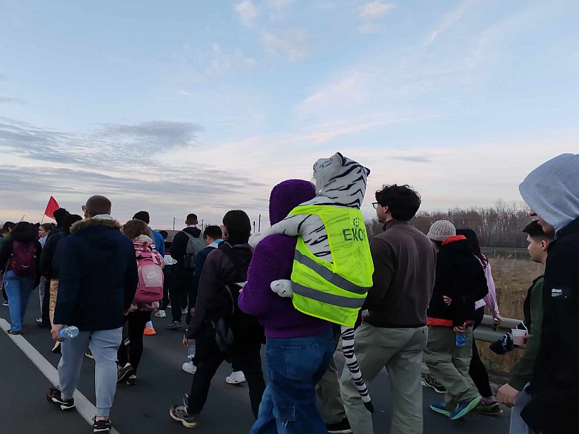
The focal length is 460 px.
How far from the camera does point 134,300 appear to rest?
201 inches

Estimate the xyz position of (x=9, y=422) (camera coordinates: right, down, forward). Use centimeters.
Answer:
(-250, 184, 414)

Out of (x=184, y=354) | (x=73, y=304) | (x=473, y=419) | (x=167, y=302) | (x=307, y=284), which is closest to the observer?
(x=307, y=284)

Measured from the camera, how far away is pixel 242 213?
4.24m

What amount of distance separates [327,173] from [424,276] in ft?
4.34

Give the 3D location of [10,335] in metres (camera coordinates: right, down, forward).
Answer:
(-4.55, 1.94, 7.57)

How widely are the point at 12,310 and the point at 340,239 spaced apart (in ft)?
24.1

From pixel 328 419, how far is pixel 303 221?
7.59ft

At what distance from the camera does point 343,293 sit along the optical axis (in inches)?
102

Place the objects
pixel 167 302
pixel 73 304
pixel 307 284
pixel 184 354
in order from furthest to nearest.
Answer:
1. pixel 167 302
2. pixel 184 354
3. pixel 73 304
4. pixel 307 284

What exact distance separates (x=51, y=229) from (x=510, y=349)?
9.04 metres

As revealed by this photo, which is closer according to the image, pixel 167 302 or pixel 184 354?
pixel 184 354

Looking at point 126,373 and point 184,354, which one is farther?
point 184,354

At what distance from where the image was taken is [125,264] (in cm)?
415

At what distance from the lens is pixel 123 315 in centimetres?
414

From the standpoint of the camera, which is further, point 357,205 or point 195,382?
point 195,382

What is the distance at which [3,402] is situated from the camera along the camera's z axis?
181 inches

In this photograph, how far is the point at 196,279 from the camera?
6.06m

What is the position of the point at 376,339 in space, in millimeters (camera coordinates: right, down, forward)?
(643, 908, 3421)

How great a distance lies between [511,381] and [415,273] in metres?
1.34

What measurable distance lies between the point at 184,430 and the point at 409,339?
7.14 feet

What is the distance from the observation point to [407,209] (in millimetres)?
3669

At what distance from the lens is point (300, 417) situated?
2.64 meters
